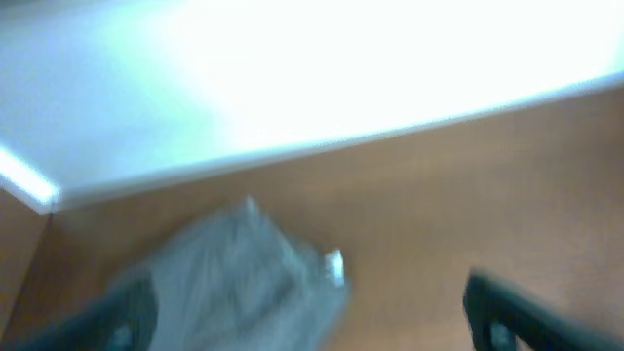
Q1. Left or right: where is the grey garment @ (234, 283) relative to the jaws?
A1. Left.

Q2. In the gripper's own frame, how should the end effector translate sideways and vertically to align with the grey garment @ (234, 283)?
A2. Left: 0.112 m; down: 0.263 m.

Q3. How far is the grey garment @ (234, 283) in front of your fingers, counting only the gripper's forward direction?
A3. 0.266 m.

